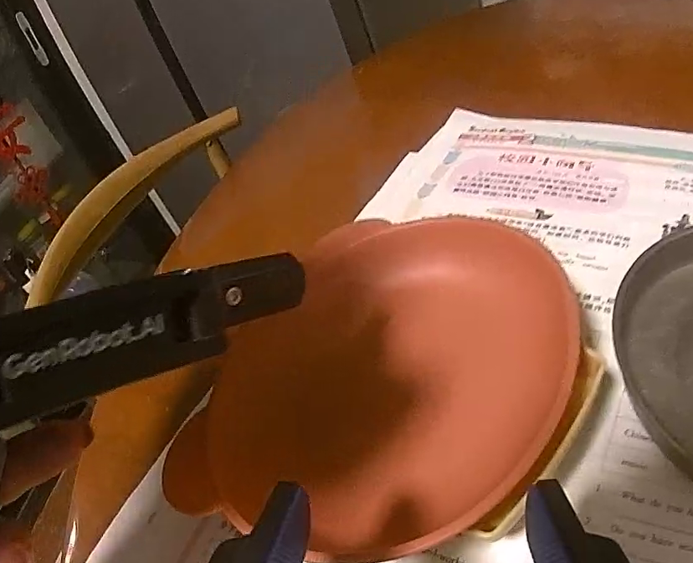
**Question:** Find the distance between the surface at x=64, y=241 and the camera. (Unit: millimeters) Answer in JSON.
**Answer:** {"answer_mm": 610}

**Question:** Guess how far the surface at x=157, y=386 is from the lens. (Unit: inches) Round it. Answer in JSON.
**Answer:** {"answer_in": 11}

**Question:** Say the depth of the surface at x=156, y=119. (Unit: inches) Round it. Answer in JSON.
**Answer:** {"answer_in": 51}

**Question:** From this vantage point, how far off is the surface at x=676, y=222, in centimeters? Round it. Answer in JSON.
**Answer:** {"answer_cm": 22}

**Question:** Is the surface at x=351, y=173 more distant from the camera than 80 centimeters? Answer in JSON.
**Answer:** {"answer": false}

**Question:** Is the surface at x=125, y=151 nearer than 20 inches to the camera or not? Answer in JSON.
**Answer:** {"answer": false}

